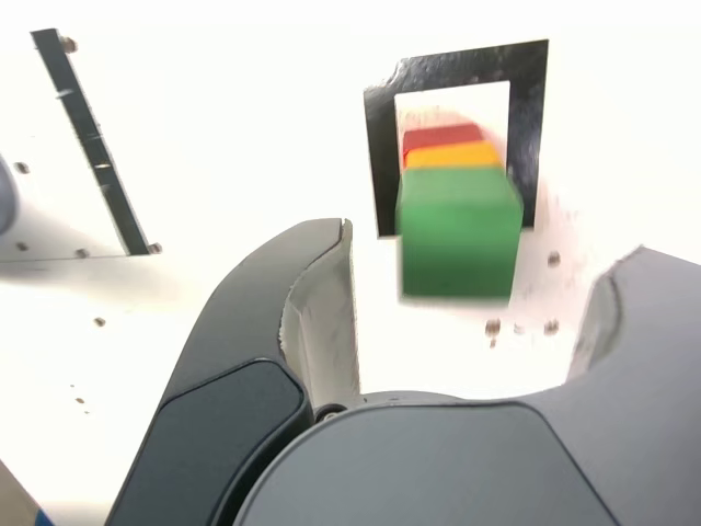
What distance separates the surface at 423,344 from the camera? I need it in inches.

13 inches

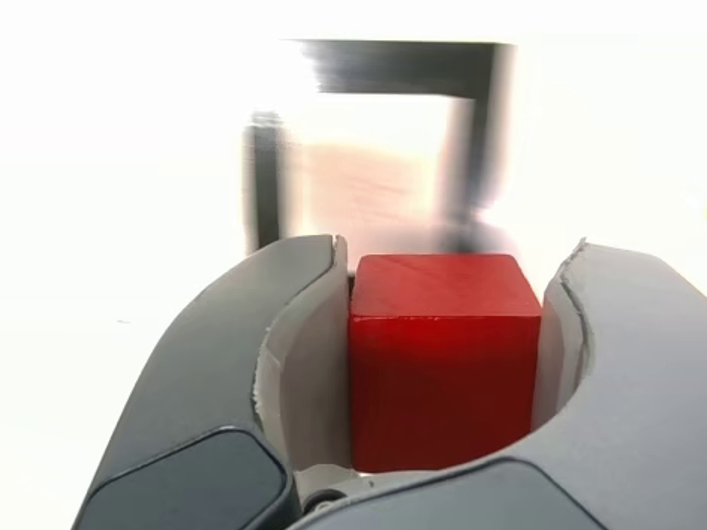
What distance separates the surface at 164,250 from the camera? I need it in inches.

9 inches

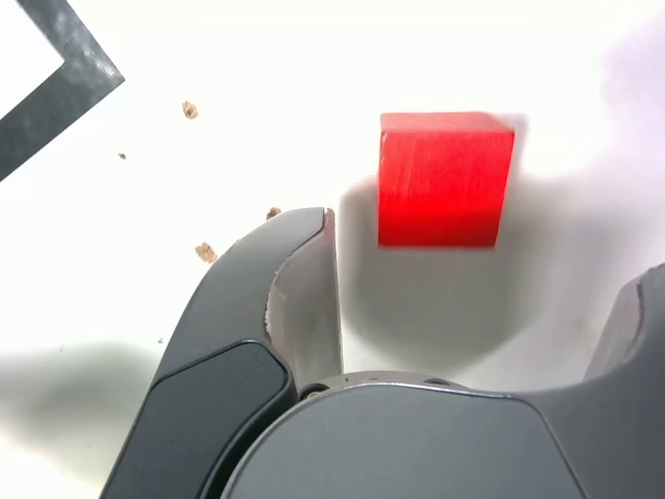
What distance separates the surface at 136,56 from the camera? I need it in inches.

6 inches

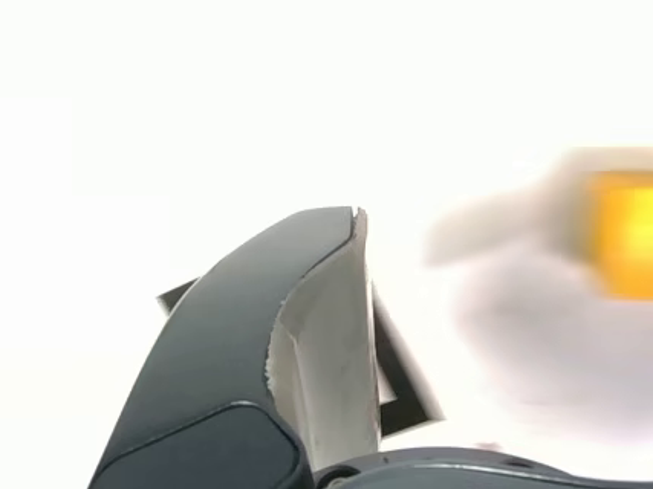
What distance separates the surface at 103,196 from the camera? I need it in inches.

11 inches

